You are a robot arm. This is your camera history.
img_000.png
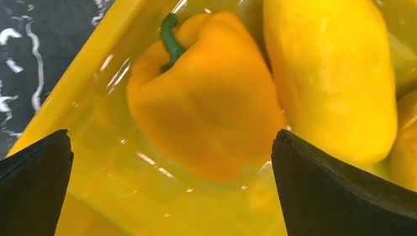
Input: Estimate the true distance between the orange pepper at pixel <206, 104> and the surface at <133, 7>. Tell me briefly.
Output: Looks like 6 cm.
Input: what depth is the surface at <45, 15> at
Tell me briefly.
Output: 22 cm.
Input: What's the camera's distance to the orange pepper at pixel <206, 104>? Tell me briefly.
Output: That's 16 cm.
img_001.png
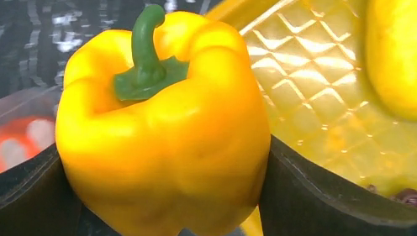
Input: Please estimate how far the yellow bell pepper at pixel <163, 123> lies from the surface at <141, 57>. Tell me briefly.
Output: The distance is about 3 cm.
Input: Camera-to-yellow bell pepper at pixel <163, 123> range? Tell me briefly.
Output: Approximately 10 cm.
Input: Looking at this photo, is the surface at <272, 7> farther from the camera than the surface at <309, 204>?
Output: Yep.
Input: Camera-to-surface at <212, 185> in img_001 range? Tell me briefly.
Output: Approximately 11 cm.
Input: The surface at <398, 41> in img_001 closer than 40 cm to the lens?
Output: Yep.
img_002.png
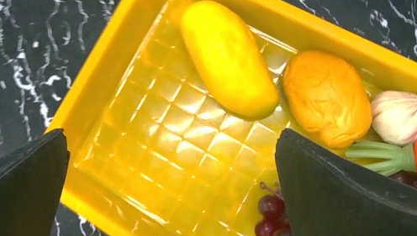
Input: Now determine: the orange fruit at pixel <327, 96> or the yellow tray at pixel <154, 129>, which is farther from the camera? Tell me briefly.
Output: The yellow tray is farther.
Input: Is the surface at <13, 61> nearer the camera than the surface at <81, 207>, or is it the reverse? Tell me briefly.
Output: It's the surface at <81, 207>.
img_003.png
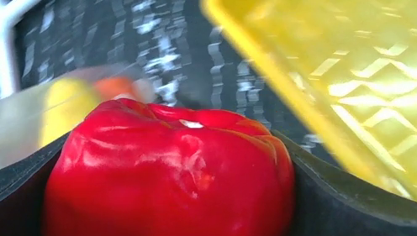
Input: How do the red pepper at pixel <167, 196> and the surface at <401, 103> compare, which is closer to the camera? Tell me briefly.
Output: The red pepper at pixel <167, 196> is in front.
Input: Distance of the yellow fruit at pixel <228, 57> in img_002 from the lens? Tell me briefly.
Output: Somewhere near 32 cm.
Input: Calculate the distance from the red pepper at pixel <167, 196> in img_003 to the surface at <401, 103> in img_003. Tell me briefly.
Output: About 25 cm.
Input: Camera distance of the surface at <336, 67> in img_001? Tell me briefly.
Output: That's 33 cm.
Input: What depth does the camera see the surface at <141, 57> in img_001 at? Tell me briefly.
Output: Maybe 12 cm.
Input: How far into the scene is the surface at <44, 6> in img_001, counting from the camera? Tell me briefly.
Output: Roughly 38 cm.
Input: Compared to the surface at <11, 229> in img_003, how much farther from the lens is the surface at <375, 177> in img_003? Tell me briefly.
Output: 17 cm farther.
